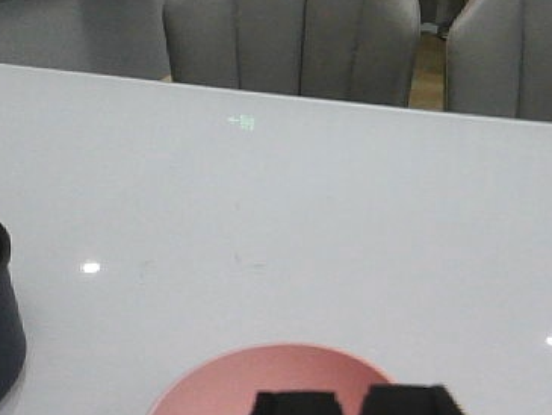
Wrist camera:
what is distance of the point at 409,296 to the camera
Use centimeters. 55.5
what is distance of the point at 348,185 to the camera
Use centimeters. 72.6
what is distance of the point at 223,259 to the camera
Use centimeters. 61.1
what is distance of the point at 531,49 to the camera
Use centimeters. 122.6
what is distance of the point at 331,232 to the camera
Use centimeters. 64.6
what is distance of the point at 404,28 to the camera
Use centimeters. 124.2
